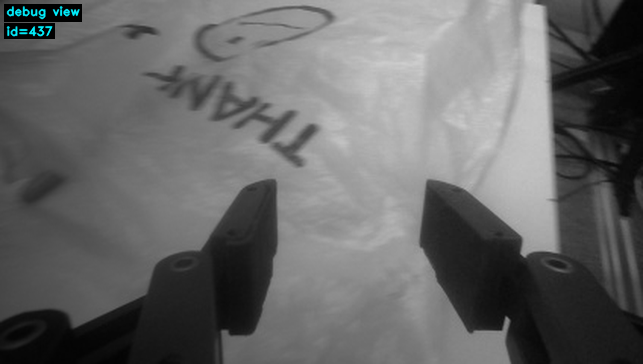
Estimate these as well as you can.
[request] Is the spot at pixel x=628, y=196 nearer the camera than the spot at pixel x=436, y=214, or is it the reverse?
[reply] That would be the spot at pixel x=436, y=214.
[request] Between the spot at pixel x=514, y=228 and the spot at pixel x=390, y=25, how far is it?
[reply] It comes to 8.1 inches.
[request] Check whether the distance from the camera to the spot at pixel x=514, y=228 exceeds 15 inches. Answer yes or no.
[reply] no
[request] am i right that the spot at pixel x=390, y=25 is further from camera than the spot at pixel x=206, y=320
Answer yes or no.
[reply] yes
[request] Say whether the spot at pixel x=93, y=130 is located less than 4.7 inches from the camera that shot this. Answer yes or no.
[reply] no
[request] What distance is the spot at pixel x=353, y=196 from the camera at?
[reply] The spot at pixel x=353, y=196 sits about 8.1 inches away.
